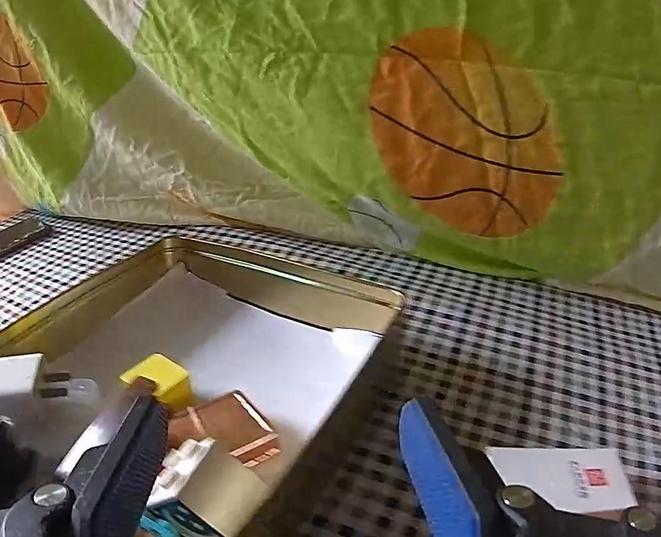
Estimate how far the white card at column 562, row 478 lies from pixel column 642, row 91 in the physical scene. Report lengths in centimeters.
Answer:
roughly 26.9 cm
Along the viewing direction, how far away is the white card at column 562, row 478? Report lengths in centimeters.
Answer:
roughly 17.7 cm
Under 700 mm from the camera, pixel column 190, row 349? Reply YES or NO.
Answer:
YES
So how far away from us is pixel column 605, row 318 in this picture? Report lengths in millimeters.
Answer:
roughly 336 mm
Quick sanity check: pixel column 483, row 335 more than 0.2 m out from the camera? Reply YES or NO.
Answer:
YES
